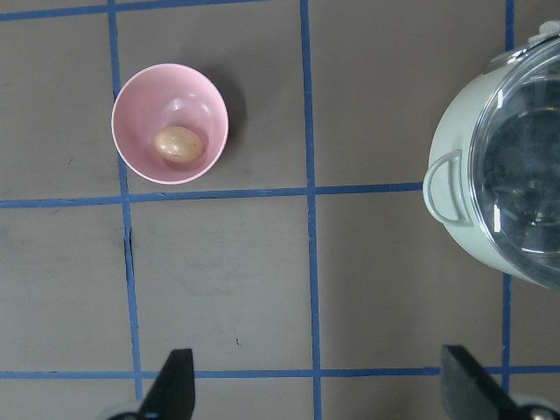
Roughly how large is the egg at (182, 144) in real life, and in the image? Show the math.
Real size ≈ 5.8 cm
Edges: (154, 144), (201, 144)
Size in pixels = 201 − 154 = 47 px
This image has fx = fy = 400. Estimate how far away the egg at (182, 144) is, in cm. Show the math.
Distance from the camera = focal length × real size / size in pixels = 400 × 5.8 / 47 = 49.4 cm
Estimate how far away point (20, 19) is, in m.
0.51
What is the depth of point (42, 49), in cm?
51.6
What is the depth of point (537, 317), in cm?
50.4
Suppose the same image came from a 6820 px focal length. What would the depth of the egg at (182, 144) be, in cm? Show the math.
Distance from the camera = focal length × real size / size in pixels = 6820 × 5.8 / 47 = 841.6 cm
